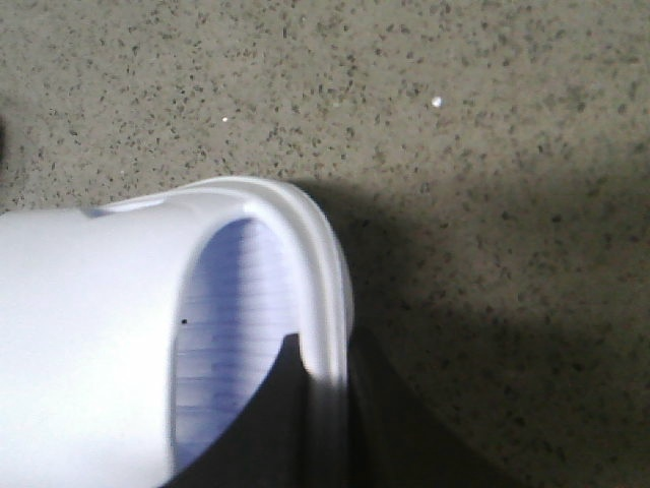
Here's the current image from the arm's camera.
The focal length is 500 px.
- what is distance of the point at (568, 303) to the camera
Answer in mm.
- 140mm
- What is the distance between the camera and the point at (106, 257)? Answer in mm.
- 145mm
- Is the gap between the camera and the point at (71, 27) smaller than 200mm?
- no
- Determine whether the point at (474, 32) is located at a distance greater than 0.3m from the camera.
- no
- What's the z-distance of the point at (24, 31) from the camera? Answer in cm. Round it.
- 29cm
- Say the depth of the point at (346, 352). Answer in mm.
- 100mm
